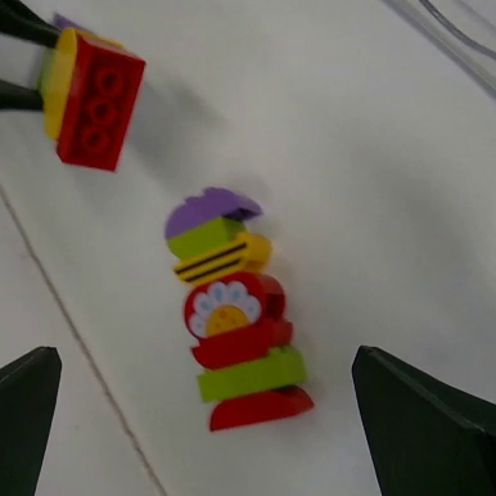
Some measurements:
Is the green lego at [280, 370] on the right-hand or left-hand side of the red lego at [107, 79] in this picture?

right

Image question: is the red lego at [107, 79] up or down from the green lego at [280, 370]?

up

